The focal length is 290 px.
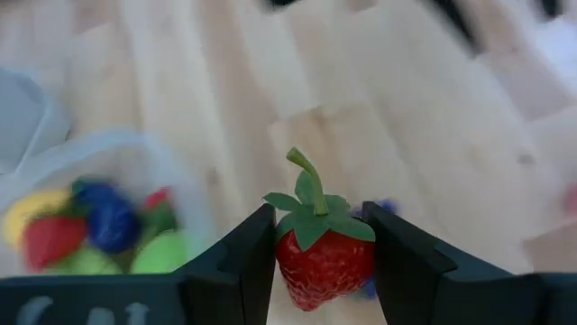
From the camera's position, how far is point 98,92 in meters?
0.29

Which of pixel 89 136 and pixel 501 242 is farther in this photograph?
pixel 89 136

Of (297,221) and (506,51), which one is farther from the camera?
(506,51)

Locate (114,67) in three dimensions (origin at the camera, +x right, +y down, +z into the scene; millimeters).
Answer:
(-183, -102, 299)

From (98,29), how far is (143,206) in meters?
0.24

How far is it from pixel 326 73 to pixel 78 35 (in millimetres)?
286

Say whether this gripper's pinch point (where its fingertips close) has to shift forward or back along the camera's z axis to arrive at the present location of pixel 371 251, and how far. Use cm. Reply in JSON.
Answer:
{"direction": "back", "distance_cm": 2.2}

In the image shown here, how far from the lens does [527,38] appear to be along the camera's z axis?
0.24 meters

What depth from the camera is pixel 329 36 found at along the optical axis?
0.27 metres

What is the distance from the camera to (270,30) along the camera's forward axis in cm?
28.4

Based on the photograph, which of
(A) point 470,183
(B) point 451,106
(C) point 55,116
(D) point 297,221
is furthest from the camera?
(C) point 55,116

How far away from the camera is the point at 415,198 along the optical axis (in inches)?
8.27

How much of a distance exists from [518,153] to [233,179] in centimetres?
21.4

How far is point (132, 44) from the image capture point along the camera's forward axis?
30.6cm

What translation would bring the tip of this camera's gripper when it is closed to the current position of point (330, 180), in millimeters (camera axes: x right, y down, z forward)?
(20, -8, 115)

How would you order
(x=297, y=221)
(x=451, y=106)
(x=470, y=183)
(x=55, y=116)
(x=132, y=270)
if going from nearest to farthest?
(x=297, y=221) → (x=132, y=270) → (x=470, y=183) → (x=451, y=106) → (x=55, y=116)

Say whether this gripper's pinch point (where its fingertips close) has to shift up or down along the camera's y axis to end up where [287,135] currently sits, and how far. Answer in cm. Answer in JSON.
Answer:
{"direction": "up", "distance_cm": 4.4}

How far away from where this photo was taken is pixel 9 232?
20.1 centimetres

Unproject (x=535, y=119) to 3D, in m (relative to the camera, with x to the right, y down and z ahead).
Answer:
(0.183, -0.034, 0.215)

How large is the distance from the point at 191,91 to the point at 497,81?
26.1cm

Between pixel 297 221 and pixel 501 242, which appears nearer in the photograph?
pixel 297 221

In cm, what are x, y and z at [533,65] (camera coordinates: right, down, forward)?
(19.3, -8.0, 23.0)

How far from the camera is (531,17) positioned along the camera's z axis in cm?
24.5

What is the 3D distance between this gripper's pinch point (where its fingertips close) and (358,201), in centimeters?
11.3

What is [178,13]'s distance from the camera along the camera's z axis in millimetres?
312

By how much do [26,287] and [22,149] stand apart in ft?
0.92

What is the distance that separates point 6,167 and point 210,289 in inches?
11.23
